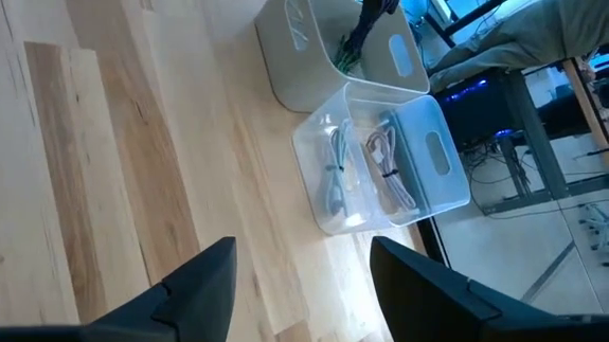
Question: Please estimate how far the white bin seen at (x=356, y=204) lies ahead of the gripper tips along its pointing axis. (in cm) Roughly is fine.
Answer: About 19 centimetres along the axis.

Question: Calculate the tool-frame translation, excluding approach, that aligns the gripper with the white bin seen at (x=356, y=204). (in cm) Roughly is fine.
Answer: Move 6 centimetres to the right and 7 centimetres down.

